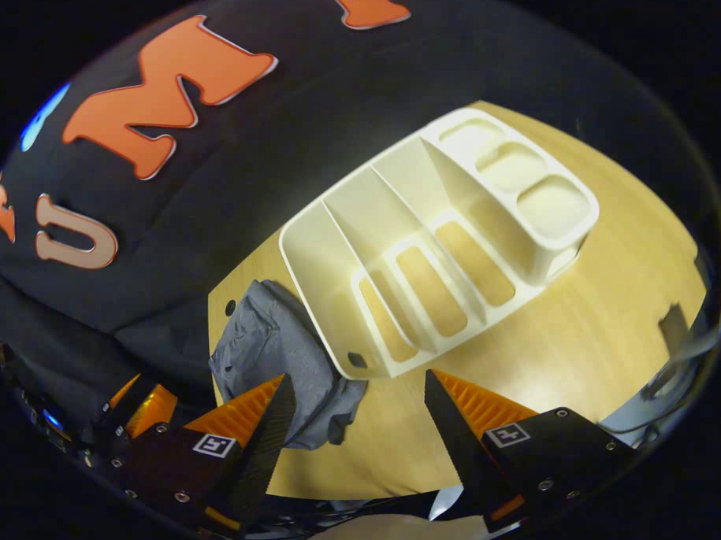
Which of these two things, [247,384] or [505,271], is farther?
[247,384]

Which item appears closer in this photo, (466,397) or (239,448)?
(239,448)

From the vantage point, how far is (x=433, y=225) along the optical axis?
16.02 inches

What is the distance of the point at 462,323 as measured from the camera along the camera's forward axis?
0.323 meters

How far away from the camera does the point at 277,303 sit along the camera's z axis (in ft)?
1.544

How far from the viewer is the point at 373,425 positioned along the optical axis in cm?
31.6

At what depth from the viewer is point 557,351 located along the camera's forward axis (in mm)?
233

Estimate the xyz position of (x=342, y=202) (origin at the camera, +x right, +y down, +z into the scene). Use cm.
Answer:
(-2.4, -10.3, 32.7)

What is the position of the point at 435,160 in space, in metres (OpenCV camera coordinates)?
(0.102, -0.168, 0.300)

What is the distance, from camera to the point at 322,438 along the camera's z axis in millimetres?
329

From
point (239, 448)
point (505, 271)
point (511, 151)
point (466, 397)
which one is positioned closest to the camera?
point (239, 448)

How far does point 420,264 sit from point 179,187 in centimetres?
53.8

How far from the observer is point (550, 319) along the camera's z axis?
10.10 inches

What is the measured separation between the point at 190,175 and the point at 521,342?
26.94 inches

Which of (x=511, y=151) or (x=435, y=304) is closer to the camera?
(x=511, y=151)

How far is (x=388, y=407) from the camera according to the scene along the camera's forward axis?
0.320 m

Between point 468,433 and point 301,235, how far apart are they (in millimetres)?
323

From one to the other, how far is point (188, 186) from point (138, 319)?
68.8 cm

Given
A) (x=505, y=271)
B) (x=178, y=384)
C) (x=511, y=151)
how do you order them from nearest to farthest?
(x=511, y=151) → (x=505, y=271) → (x=178, y=384)

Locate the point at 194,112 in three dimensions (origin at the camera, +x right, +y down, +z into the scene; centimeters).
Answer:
(-29.2, -32.9, 29.1)

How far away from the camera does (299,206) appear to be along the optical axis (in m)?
0.654

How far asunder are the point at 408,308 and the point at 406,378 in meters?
0.119

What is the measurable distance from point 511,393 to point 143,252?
0.863 m
